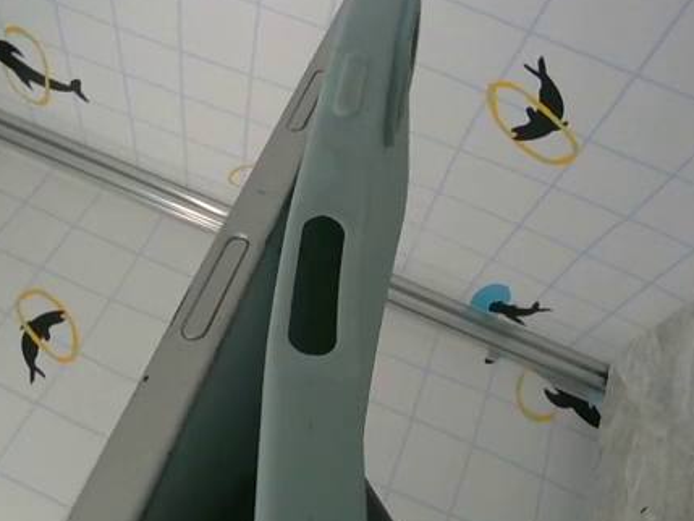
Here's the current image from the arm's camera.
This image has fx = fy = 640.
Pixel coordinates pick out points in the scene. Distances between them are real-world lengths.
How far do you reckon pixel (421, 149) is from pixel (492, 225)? 0.126 meters or so.
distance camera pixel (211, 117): 0.734 meters, roughly.
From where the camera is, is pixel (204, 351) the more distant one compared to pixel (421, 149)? no
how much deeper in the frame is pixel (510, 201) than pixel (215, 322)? Pixel (510, 201) is 0.600 meters farther back.
